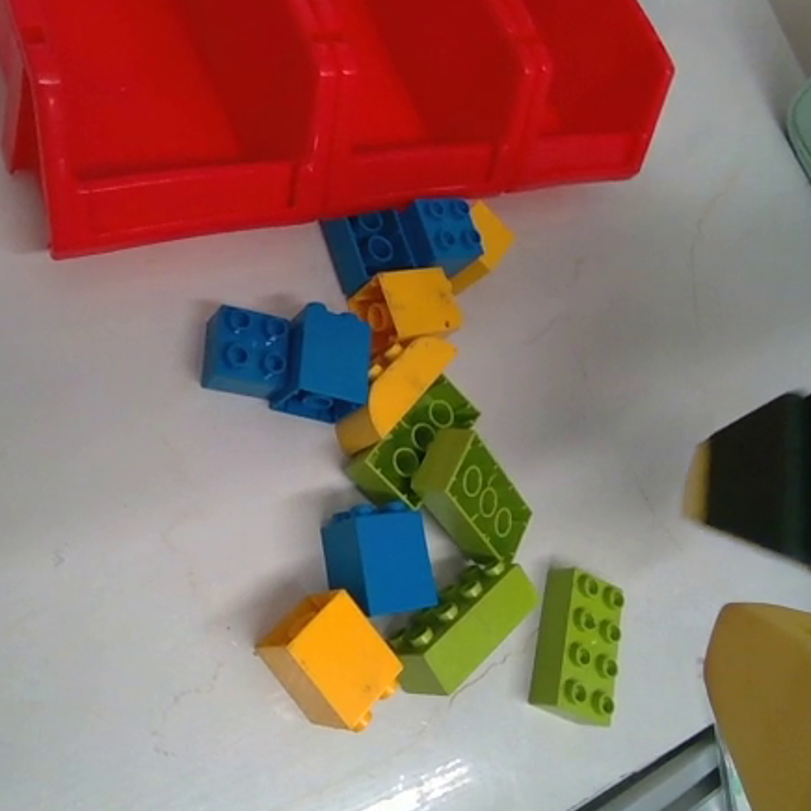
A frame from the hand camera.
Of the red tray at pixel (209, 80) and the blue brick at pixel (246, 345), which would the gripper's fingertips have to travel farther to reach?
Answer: The red tray
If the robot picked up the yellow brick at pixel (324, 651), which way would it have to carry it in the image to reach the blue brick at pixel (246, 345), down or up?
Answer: Up
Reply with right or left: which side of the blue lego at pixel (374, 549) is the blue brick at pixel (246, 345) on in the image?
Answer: Left
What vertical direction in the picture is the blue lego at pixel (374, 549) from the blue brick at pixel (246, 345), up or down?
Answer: Down
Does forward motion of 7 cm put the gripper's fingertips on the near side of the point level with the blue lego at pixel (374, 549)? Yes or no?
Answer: Yes
